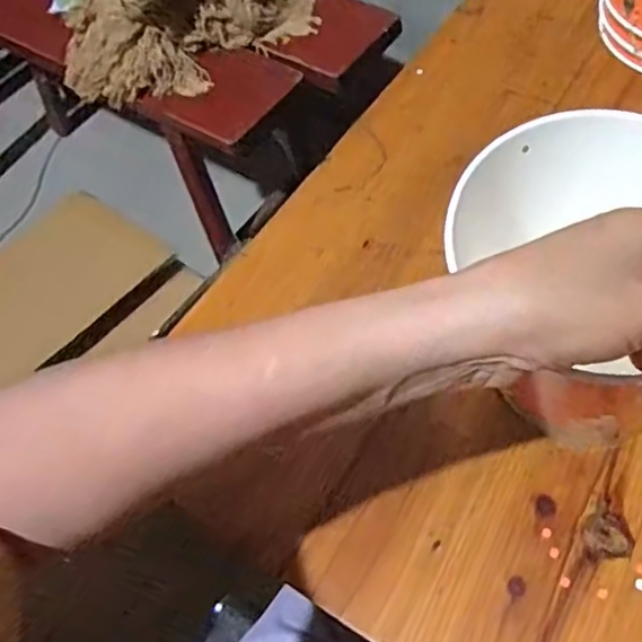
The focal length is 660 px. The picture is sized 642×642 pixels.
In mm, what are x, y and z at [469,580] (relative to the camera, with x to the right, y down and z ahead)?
(87, 142, 375)

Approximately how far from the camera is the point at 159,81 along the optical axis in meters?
0.947

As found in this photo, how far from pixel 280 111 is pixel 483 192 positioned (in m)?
0.622

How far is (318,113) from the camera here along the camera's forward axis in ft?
3.122

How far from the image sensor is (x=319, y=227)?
0.517 m

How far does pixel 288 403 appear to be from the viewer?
0.249m

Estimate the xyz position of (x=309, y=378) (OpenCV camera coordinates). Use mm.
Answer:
(-1, 19, 242)

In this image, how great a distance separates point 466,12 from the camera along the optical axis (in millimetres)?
616

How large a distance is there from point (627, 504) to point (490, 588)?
0.301 ft

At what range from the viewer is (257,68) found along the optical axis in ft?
3.173

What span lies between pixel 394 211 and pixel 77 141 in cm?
142.5

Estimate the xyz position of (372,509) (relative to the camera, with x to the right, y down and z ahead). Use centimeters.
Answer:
(3.7, 11.0, 41.0)

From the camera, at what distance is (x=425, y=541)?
393 millimetres

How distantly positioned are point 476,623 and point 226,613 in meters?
0.350

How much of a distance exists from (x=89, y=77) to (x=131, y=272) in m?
0.308

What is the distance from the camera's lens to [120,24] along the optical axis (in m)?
0.910

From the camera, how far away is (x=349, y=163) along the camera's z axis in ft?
1.773

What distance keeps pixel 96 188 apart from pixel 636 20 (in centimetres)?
160.7
